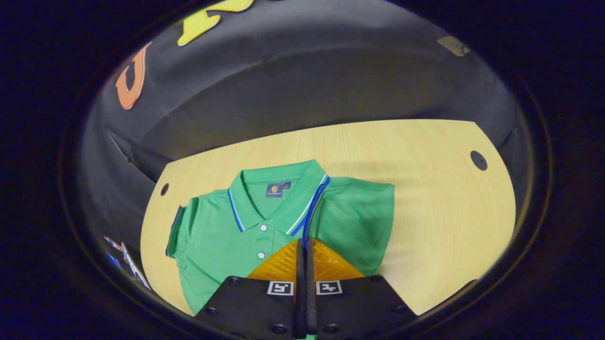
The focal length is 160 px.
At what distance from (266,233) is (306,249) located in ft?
0.305

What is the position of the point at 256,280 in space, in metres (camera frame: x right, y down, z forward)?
(-0.027, 0.069, 0.063)

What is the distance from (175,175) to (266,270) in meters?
0.517

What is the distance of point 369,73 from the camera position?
0.190 meters

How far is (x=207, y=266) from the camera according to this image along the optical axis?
0.544 feet

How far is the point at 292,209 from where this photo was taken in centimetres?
21.0

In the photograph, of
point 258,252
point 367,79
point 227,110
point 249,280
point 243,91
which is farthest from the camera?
point 227,110

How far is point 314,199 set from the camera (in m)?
0.209

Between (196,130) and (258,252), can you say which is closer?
(258,252)

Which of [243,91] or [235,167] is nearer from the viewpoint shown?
[243,91]

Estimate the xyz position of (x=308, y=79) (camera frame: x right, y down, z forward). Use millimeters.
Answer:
(10, -187, 218)

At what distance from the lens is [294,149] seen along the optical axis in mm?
295

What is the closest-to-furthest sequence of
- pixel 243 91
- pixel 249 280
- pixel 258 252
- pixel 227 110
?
pixel 249 280 → pixel 258 252 → pixel 243 91 → pixel 227 110

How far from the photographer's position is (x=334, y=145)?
0.903 ft

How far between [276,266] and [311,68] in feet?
0.975

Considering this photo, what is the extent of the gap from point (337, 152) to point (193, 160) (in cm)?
43.6

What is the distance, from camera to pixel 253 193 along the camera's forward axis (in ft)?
0.816

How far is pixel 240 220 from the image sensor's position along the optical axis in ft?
0.710

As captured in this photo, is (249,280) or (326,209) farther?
(326,209)

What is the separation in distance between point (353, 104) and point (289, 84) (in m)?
0.129

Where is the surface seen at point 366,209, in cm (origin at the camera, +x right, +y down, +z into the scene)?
(8.2, 5.2, 18.3)

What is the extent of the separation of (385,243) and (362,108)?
273 mm

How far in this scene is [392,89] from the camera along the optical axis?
20.9 centimetres
